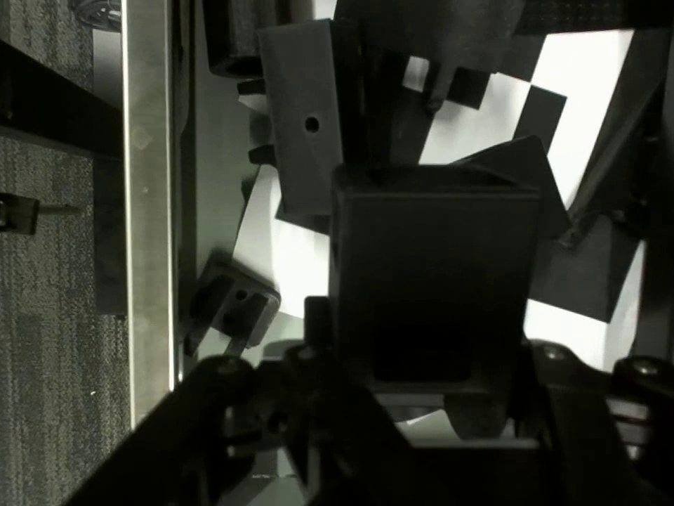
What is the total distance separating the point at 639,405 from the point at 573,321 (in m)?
0.175

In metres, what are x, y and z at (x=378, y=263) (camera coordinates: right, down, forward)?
(0.009, 0.002, 0.118)

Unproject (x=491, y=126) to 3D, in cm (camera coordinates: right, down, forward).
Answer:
(7.8, -6.5, 26.8)

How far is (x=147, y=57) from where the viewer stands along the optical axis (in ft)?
0.595

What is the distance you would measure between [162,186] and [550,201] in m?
0.160

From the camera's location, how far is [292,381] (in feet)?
0.375

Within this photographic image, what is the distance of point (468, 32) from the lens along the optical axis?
0.738 feet

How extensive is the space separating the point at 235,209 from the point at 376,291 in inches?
6.07

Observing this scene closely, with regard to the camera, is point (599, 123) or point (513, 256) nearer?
point (513, 256)

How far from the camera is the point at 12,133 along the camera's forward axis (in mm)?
507

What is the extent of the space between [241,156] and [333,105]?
2.80 inches

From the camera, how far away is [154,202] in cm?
18.6

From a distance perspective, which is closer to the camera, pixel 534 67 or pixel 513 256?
pixel 513 256

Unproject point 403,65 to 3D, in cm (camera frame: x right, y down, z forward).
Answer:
(3.3, -9.4, 26.1)

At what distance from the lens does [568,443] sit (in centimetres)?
9.0

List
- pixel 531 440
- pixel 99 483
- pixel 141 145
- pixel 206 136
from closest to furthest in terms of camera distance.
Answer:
pixel 99 483 → pixel 531 440 → pixel 141 145 → pixel 206 136

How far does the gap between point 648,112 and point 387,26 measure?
14.1 centimetres

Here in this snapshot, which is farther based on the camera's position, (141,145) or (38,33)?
(38,33)

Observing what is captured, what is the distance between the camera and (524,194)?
116 mm

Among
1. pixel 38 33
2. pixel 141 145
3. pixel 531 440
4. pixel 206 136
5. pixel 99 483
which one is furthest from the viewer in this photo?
pixel 38 33

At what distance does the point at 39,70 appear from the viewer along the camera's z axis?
0.533 m

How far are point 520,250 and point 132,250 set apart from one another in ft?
0.443

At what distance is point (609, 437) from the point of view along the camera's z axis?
9.2cm
